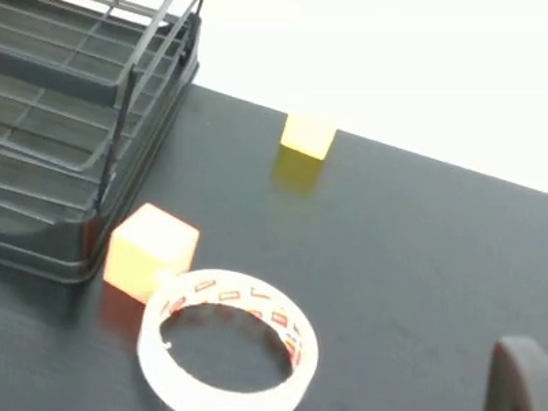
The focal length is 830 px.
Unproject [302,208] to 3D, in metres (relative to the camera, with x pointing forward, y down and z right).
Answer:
(0.574, 0.002, 0.020)

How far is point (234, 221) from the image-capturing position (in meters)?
0.54

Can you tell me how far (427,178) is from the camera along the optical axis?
0.65m

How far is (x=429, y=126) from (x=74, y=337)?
38.7 cm

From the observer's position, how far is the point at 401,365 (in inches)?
19.13

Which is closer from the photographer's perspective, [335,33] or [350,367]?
[350,367]

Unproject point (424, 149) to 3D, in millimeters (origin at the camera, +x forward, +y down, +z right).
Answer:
(720, -48, 128)

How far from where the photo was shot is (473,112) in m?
0.69

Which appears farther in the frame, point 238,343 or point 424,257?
point 424,257

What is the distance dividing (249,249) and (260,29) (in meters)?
0.24

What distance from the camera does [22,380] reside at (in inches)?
15.88

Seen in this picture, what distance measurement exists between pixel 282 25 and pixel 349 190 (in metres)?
0.17

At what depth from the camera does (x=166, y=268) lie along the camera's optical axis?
447mm

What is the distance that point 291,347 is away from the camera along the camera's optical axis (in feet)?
1.51

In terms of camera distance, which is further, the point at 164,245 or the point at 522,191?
the point at 522,191

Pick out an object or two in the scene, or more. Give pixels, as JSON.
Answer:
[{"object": "rack", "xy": [58, 103]}]

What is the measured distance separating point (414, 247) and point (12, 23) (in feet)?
1.16

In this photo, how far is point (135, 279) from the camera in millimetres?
458
